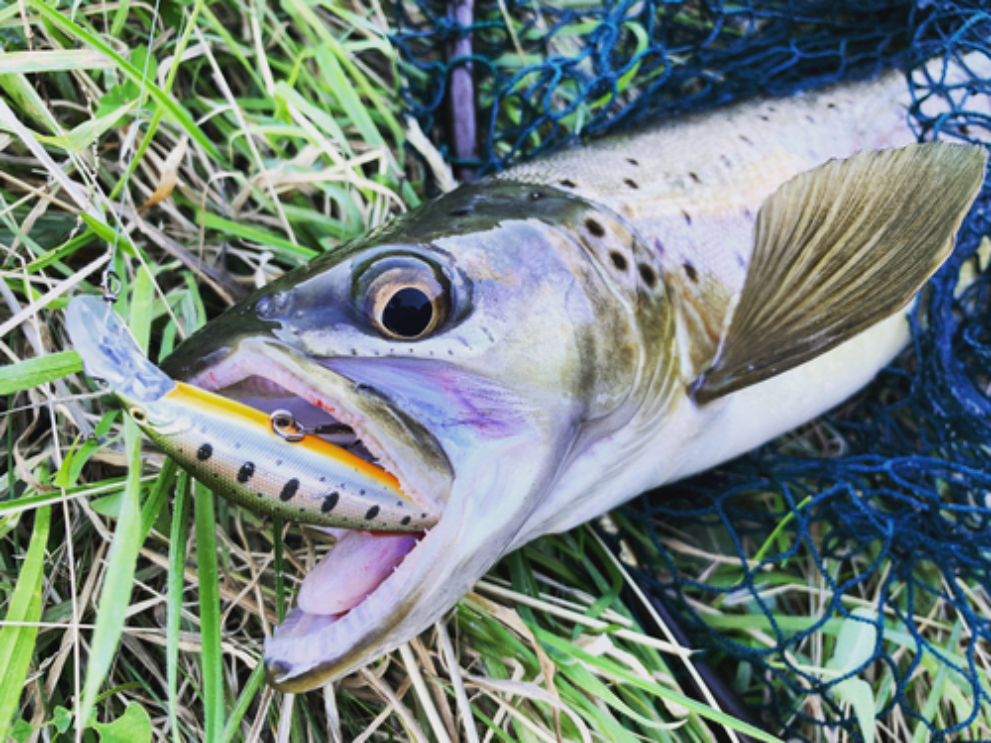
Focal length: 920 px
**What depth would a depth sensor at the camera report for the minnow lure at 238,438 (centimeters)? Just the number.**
15.1

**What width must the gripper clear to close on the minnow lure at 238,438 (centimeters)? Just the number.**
1.5

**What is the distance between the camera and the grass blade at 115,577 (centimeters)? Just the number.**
16.0

